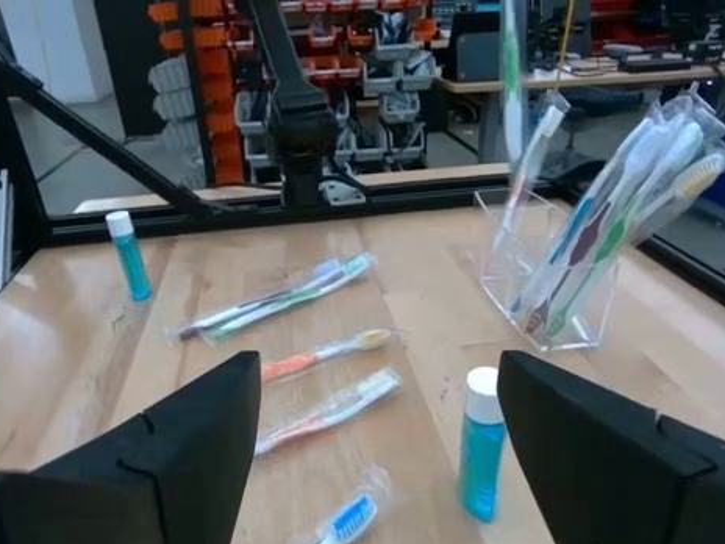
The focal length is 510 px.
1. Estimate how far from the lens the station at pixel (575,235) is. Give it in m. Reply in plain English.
Approximately 0.385 m.
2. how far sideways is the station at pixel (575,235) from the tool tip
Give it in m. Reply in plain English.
Should be 0.177 m to the right.
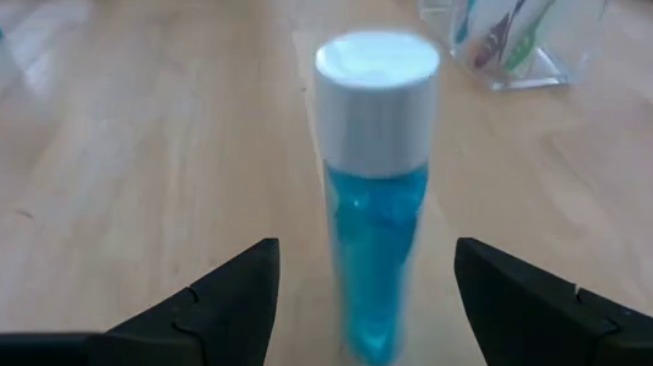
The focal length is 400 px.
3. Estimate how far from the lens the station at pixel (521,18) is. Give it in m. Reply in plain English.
Approximately 0.210 m.
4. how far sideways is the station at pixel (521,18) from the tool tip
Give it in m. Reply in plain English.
Should be 0.092 m to the right.
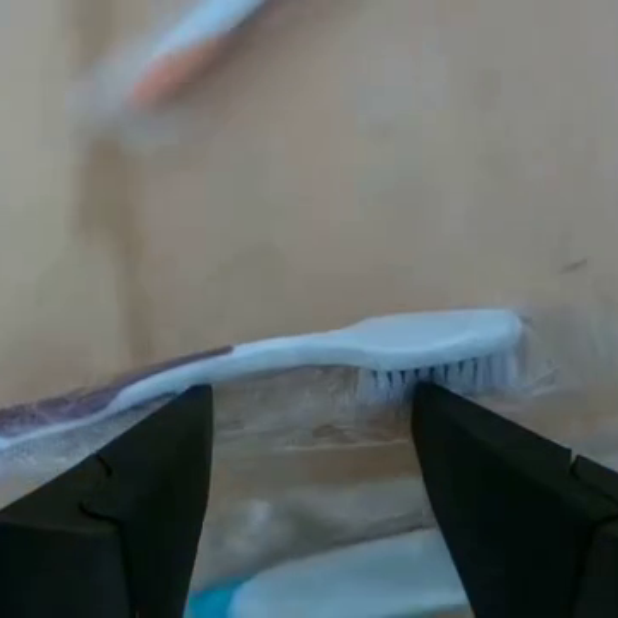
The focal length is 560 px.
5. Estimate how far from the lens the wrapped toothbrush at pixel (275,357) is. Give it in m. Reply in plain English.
Approximately 0.103 m.
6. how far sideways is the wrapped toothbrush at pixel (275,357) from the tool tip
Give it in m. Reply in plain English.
Should be 0.008 m to the left.
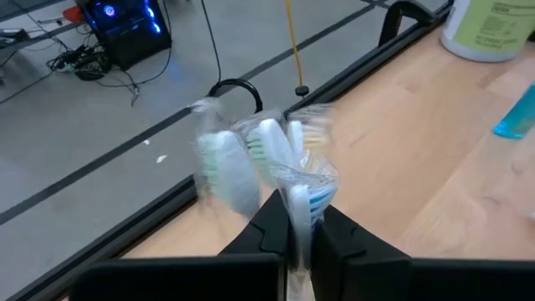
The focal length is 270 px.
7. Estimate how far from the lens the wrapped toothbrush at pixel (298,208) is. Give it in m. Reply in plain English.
Approximately 0.077 m.
